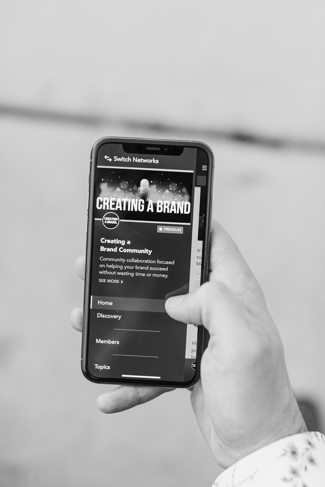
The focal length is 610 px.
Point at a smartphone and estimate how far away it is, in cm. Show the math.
Location: (145, 260)
Edge pixels: (136, 383), (153, 139)
Apparent size = sqrt((153 - 136)^2 + (383 - 139)^2) = 245 px
True size ≈ 14.2 cm
Depth = focal length * true size / apparent size = 610 * 14.2 / 245 = 35.4 cm
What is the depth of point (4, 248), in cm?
45.2
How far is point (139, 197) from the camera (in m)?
0.353
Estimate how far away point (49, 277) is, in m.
0.452
